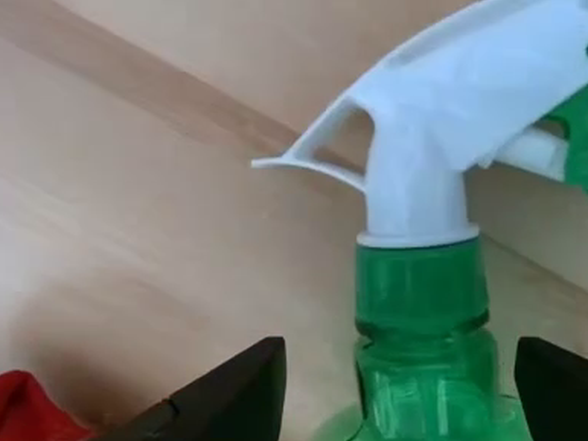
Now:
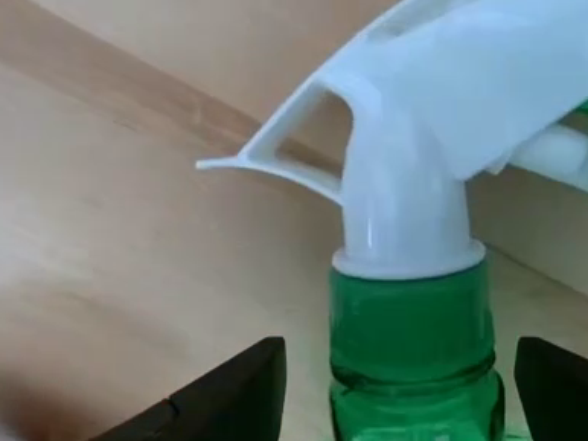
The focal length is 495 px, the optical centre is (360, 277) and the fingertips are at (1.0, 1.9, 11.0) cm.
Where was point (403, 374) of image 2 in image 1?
[412, 324]
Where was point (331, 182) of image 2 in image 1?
[357, 176]
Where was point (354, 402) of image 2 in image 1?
[374, 351]
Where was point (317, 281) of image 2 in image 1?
[345, 259]
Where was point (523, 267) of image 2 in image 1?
[516, 256]
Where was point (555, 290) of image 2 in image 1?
[541, 276]
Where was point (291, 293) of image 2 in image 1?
[325, 276]
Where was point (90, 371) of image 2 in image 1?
[143, 350]
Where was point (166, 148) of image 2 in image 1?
[224, 156]
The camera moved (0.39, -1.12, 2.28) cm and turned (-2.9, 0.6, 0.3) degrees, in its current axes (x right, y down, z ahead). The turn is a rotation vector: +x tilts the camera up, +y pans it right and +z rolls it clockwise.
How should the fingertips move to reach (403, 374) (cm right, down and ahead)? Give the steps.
Same point in image 1: (412, 324)
Lens distortion: small
Without the rotation = (412, 324) rotated by (2.9, -0.6, -0.3) degrees = (407, 299)
Disparity in y = 299 − 374 = -75 px
Pixels from centre = 299 − 277 = 22 px
Depth = (focal length × move down − pixels from centre × move ahead) ÷ disparity = (495 × (-1.12) − 22 × 2.28) ÷ (-75) = (-554.4 − 50.16) ÷ (-75) = -604.56 ÷ (-75) = 8.1 cm
Right of the camera = (x − centre x) × depth ÷ focal length = (403 − 360) × 8.1 ÷ 495 = 0.7 cm
Down from the camera = (y − centre y) × depth ÷ focal length = (374 − 277) × 8.1 ÷ 495 = 1.6 cm
Offset = (right, down, depth) − fingertips = (0.7, 1.6, 8.1) − (1.0, 1.9, 11.0) = (-0.3, -0.3, -2.9) cm
Between the fingers? maybe
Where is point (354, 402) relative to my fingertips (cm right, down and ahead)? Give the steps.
Same point in image 1: (374, 351)
Lens distortion: small
Without the rotation = (374, 351) rotated by (2.9, -0.6, -0.3) degrees = (369, 325)
Disparity in y = 325 − 402 = -77 px
Pixels from centre = 325 − 277 = 48 px
Depth = (focal length × move down − pixels from centre × move ahead) ÷ disparity = (495 × (-1.12) − 48 × 2.28) ÷ (-77) = (-554.4 − 109.44) ÷ (-77) = -663.84 ÷ (-77) = 8.6 cm
Right of the camera = (x − centre x) × depth ÷ focal length = (354 − 360) × 8.6 ÷ 495 = -0.1 cm
Down from the camera = (y − centre y) × depth ÷ focal length = (402 − 277) × 8.6 ÷ 495 = 2.2 cm
Offset = (right, down, depth) − fingertips = (-0.1, 2.2, 8.6) − (1.0, 1.9, 11.0) = (-1.1, 0.3, -2.4) cm
Between the fingers? yes
